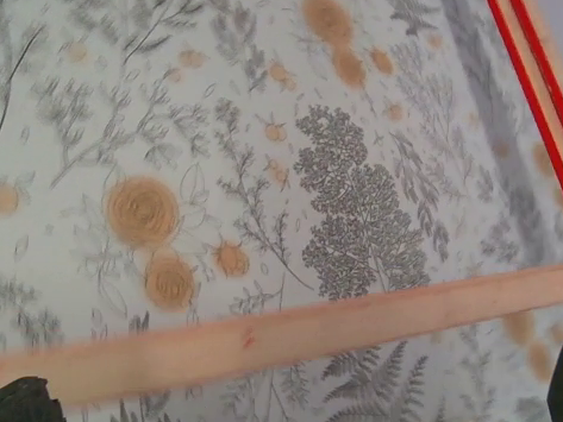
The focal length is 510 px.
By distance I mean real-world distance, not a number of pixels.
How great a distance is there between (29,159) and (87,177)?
2.8 centimetres

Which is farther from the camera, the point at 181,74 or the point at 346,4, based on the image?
the point at 346,4

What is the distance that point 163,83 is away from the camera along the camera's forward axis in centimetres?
30.4

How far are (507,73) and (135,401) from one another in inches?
18.18

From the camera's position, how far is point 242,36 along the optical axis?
346 millimetres

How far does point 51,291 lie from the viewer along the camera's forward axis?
0.24m

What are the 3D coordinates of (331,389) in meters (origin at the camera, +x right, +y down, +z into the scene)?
(0.030, 0.105, 0.298)

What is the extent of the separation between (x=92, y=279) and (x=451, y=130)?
318 mm

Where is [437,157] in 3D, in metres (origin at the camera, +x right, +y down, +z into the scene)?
(0.127, -0.043, 0.413)

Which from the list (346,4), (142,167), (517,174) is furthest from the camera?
(517,174)

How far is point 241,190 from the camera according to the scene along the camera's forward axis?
0.31m

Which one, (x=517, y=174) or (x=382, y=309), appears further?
(x=517, y=174)

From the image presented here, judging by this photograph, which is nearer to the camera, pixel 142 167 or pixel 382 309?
pixel 382 309

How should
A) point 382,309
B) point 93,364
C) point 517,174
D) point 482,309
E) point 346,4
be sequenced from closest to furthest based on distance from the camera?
point 93,364 < point 382,309 < point 482,309 < point 346,4 < point 517,174

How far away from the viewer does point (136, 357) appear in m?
0.16

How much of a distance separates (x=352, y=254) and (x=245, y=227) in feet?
0.26

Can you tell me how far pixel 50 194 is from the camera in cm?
25.2

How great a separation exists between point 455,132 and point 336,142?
0.14 m

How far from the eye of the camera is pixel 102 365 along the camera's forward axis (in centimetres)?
15.6

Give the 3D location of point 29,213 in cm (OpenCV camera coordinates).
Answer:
(-12.0, 0.1, 24.4)

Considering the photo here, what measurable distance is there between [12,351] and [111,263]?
58 millimetres

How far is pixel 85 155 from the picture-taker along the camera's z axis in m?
0.27

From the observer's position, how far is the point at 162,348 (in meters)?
0.16
